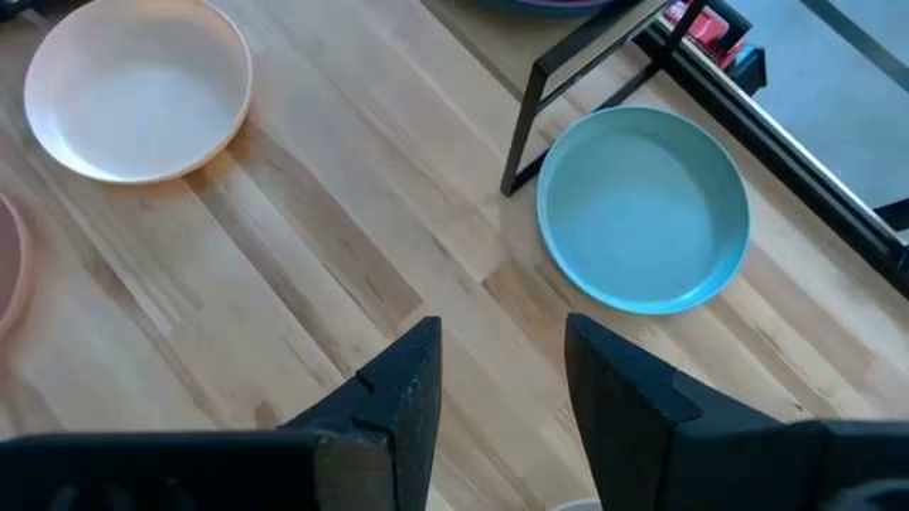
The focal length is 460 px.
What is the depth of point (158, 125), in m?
0.407
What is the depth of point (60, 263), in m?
0.377
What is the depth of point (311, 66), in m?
0.428
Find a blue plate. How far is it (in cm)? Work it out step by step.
Location: (642, 200)
Edges: (643, 108), (643, 312)
Apparent span = 312 - 108 = 204 px
Actual span ≈ 18.5 cm
Distance from the camera = focal length · actual span / apparent span = 460 · 18.5 / 204 = 41.7 cm
